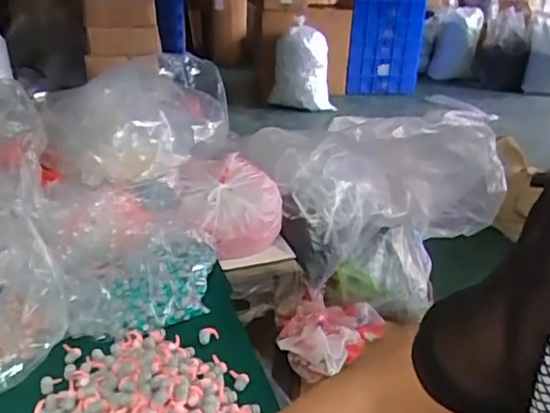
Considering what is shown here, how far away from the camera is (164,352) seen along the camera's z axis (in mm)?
658

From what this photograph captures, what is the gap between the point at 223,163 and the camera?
40.99 inches

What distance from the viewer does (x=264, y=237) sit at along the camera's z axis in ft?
3.344

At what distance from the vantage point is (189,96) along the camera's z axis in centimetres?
115.5

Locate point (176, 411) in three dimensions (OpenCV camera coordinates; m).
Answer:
(-0.097, 0.200, 0.547)

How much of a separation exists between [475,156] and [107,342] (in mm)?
1069

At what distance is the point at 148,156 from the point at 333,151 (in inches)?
14.54

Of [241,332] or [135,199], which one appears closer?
[135,199]

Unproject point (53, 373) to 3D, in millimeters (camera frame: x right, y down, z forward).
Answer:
(-255, 192, 644)

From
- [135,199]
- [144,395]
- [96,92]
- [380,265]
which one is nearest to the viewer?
[144,395]

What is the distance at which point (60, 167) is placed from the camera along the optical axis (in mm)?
1009

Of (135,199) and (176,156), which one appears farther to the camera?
(176,156)

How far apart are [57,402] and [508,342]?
1.573 ft

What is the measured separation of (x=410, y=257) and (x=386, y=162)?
241 millimetres

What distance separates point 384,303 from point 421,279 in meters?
0.118

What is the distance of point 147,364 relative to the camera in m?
0.616

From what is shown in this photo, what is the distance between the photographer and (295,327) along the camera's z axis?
3.527 feet

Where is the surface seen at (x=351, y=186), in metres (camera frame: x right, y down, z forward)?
(0.149, -0.038, 1.080)

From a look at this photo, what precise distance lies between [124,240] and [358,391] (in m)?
0.508

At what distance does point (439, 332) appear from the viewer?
37.2 cm

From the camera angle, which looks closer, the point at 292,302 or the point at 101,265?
the point at 101,265

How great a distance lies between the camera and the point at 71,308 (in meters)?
0.688

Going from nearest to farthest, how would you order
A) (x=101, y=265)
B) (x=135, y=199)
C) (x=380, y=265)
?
(x=101, y=265) < (x=135, y=199) < (x=380, y=265)
